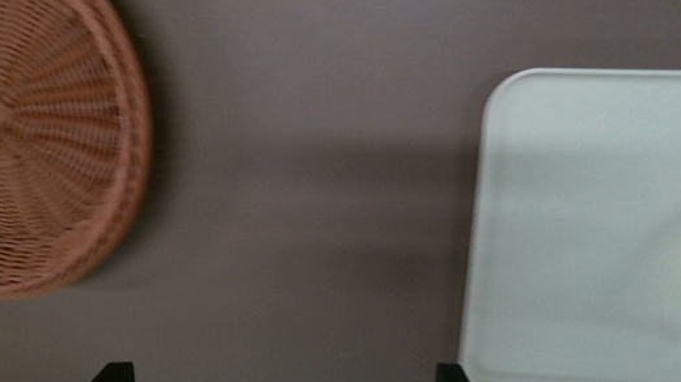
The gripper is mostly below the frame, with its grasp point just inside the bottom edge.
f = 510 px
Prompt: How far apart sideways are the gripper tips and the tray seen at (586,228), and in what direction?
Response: 21.0 centimeters to the right

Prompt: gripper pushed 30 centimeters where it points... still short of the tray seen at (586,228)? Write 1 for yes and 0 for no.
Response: 0

